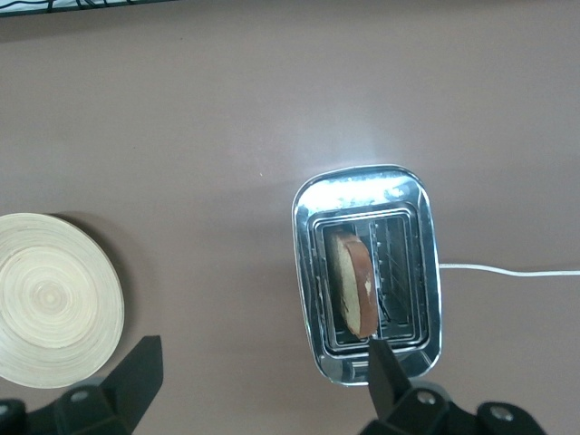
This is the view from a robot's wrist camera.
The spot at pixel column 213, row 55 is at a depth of 55.2 centimeters.
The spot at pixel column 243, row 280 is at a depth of 58.8 centimeters.
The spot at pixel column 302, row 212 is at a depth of 38.6 centimeters.
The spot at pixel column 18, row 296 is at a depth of 60.8 centimeters.
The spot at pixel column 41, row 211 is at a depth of 60.1 centimeters.
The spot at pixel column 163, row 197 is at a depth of 58.2 centimeters.
